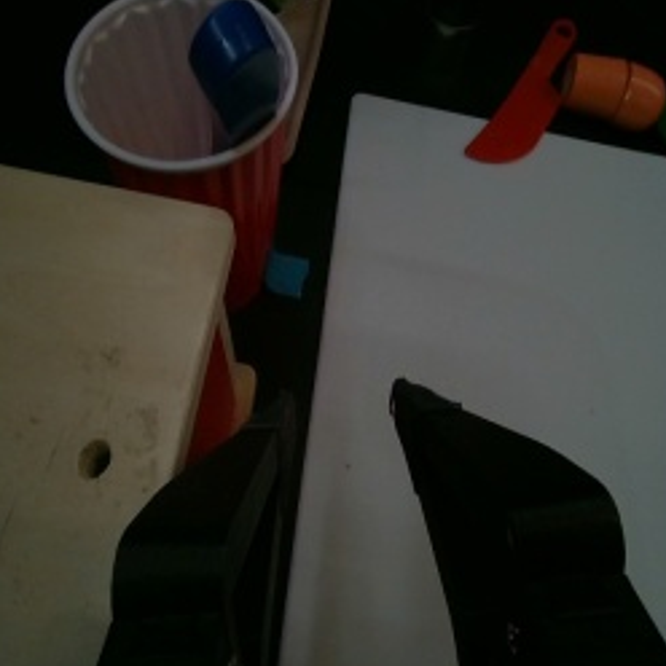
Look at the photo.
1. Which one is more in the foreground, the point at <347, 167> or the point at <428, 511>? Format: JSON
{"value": "point at <428, 511>"}
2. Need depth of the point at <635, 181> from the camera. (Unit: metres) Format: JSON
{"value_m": 0.307}
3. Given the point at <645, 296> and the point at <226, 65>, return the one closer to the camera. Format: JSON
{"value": "point at <226, 65>"}
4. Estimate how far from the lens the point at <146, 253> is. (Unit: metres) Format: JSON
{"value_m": 0.139}
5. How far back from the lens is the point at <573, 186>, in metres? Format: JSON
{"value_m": 0.301}
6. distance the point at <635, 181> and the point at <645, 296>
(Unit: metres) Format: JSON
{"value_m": 0.081}
